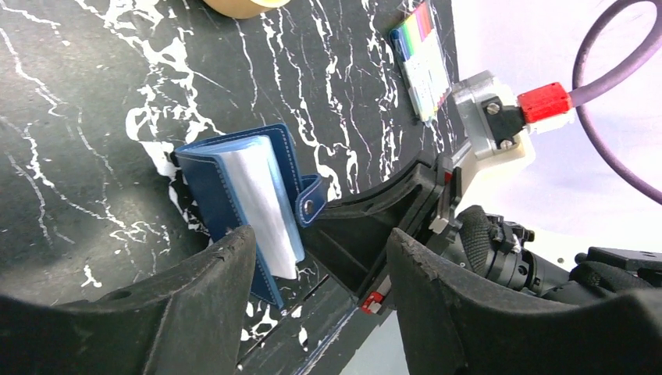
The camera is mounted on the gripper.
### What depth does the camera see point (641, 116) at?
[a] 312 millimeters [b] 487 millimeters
b

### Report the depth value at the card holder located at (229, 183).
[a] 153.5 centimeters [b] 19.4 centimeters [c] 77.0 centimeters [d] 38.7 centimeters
b

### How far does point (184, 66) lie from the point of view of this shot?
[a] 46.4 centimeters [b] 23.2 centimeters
b

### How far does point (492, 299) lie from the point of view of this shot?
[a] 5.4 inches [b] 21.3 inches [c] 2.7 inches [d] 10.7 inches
c

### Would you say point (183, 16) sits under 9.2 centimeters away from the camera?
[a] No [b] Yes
a

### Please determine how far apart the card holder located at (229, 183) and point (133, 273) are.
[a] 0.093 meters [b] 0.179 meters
a

